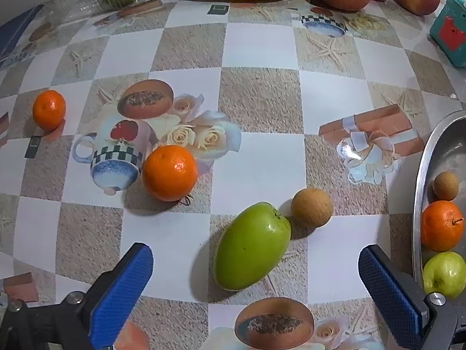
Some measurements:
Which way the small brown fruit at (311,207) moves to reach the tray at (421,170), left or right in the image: right.
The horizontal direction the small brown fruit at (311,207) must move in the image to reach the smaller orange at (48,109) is left.
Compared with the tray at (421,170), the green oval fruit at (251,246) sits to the left in the photo.
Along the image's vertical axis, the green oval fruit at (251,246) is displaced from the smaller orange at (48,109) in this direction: down.
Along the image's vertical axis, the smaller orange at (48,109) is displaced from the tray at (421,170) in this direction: up.
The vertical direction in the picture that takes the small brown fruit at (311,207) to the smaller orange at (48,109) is up.
